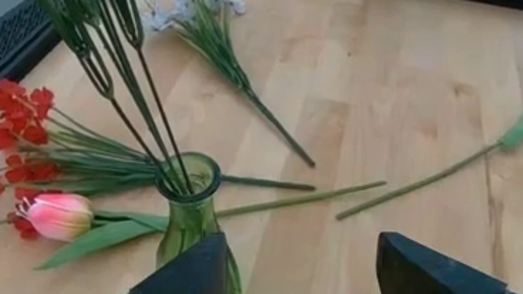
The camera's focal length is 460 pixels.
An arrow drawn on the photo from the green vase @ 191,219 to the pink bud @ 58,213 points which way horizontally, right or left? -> Left
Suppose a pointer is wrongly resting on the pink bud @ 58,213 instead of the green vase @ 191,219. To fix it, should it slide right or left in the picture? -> Right
